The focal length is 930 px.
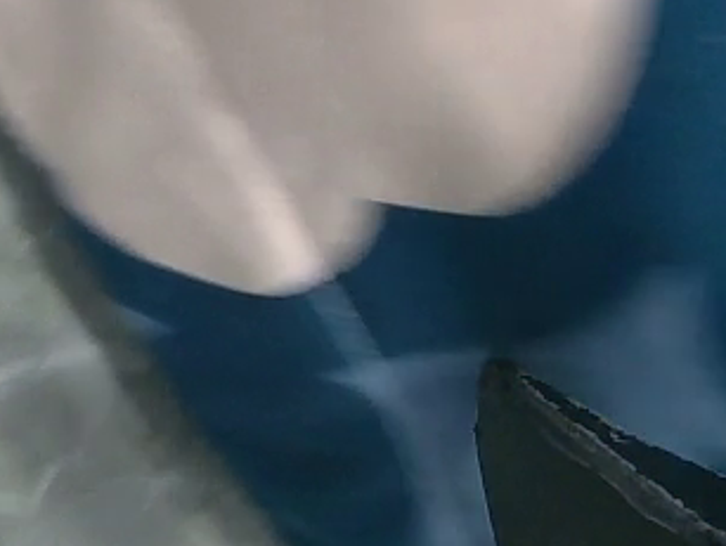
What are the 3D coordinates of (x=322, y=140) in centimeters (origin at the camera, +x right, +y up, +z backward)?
(-0.7, 2.0, -14.4)

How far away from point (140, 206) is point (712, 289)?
9.4 cm

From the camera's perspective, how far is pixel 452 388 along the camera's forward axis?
16.1 cm

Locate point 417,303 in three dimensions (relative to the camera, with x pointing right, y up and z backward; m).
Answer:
(0.008, -0.005, -0.154)

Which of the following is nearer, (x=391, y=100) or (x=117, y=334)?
(x=391, y=100)

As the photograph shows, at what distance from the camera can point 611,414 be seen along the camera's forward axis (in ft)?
0.492

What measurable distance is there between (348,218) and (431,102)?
0.086 feet

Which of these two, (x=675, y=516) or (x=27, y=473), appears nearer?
(x=675, y=516)

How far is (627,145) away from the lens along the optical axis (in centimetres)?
12.6

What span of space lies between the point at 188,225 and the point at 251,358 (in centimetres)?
2.9

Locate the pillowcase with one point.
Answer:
(722, 169)

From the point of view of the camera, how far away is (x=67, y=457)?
0.667 feet

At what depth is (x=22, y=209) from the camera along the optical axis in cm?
19.0

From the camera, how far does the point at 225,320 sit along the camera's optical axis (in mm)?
170

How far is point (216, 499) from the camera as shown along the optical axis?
0.230 meters

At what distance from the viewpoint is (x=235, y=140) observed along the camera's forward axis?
5.92 inches

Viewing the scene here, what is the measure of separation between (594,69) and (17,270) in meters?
0.127
